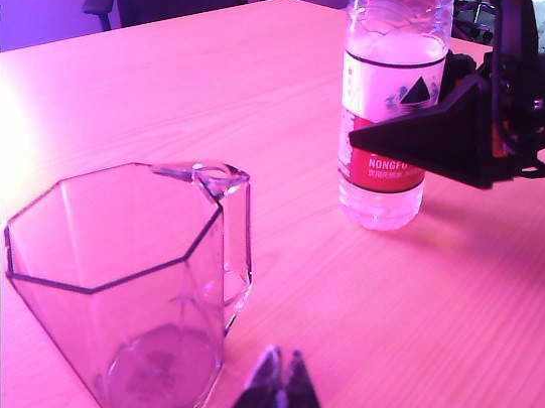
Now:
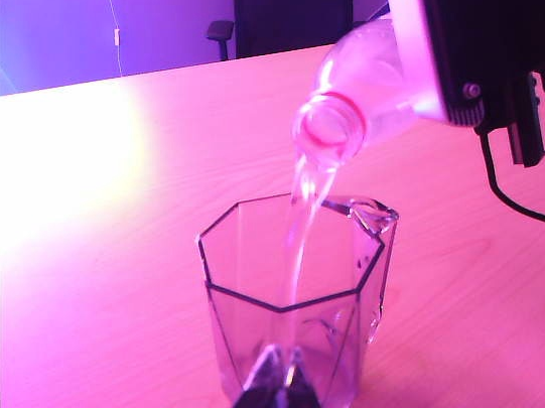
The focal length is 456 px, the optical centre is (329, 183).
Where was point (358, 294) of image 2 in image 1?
[186, 262]
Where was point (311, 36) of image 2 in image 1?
[203, 4]
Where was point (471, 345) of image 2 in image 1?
[346, 296]
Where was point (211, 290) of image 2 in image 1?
[14, 281]
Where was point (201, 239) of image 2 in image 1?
[9, 225]
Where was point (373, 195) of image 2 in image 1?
[254, 163]
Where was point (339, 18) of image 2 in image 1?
out of view
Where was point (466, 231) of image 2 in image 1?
hidden
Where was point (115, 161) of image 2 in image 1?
out of view
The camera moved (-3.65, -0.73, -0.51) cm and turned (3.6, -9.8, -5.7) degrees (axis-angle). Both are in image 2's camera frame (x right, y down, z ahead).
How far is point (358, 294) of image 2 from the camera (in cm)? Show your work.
Match in image 1: (186, 262)
Lens distortion: small
Corrected for the turn = (186, 262) rotated by (-3.6, 9.8, 5.7) degrees = (259, 278)
Disparity in x = 259 - 358 = -99 px
Pixels from centre = 259 - 329 = -70 px
Depth = (focal length · move right - pixels from centre · move ahead) / disparity = (456 · (-3.65) - (-70) · (-0.51)) / (-99) = (-1664.4 - 35.7) / (-99) = -1700.1 / (-99) = 17.2 cm
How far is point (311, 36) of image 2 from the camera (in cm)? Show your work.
Match in image 1: (203, 4)
Lens distortion: small
Corrected for the turn = (203, 4) rotated by (-3.6, 9.8, 5.7) degrees = (302, 34)
Disparity in x = 302 - 311 = -9 px, too small to triangulate
Depth by eye ≈ 177.7 cm
